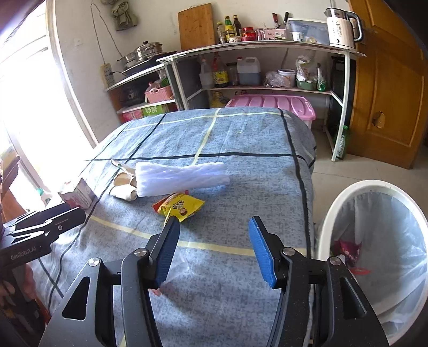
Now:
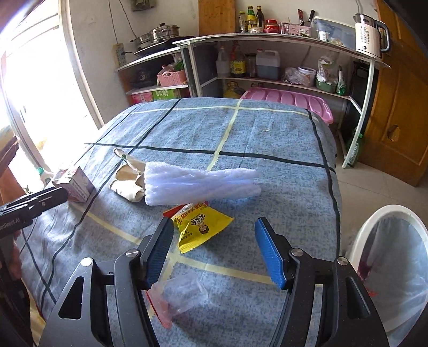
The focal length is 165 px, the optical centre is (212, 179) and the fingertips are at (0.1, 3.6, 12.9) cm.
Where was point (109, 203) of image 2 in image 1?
[109, 206]
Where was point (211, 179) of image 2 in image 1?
[186, 172]
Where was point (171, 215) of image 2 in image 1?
[159, 205]
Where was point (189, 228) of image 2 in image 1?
[171, 212]
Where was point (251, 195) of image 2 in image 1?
[221, 183]
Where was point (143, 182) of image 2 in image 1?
[135, 182]
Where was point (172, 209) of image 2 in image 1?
[160, 201]
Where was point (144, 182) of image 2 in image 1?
[136, 181]
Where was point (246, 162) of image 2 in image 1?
[221, 160]
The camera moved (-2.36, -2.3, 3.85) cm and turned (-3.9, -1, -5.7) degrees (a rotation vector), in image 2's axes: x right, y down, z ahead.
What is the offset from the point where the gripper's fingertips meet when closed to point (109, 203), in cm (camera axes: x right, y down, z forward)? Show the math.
Same point in image 1: (109, 206)
Lens distortion: large, but it mostly cancels out here
Corrected for the turn = (109, 206) rotated by (3.9, 1, 5.7) degrees = (112, 184)
Disparity in y = 184 - 203 = -19 px
Pixels from centre = 184 - 179 = 5 px
Depth = (focal length × move down - pixels from centre × move ahead) / disparity = (165 × (-2.3) - 5 × 3.85) / (-19) = (-379.5 - 19.25) / (-19) = -398.75 / (-19) = 21.0 cm
Right of the camera ≈ -15.5 cm
Down from the camera ≈ 3.5 cm
Offset = (right, down, depth) - fingertips = (-15.5, 3.5, 21.0) - (0.1, 3.6, 12.9) = (-15.6, -0.1, 8.1) cm
Would the fingertips close on that exact spot? no
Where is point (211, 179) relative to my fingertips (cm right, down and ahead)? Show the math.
Same point in image 1: (186, 172)
Lens distortion: small
Corrected for the turn = (186, 172) rotated by (3.9, 1, 5.7) degrees = (190, 158)
Disparity in x = 190 - 211 = -21 px
Pixels from centre = 190 - 212 = -22 px
Depth = (focal length × move right - pixels from centre × move ahead) / disparity = (165 × (-2.36) - (-22) × 3.85) / (-21) = (-389.4 - (-84.7)) / (-21) = -304.7 / (-21) = 14.5 cm
Right of the camera = (x - centre x) × depth / focal length = (211 - 212) × 14.5 / 165 = -0.1 cm
Down from the camera = (y - centre y) × depth / focal length = (179 - 179) × 14.5 / 165 = 0.0 cm
Offset = (right, down, depth) - fingertips = (-0.1, 0.0, 14.5) - (0.1, 3.6, 12.9) = (-0.2, -3.6, 1.6) cm
Would the fingertips close on that exact spot? no
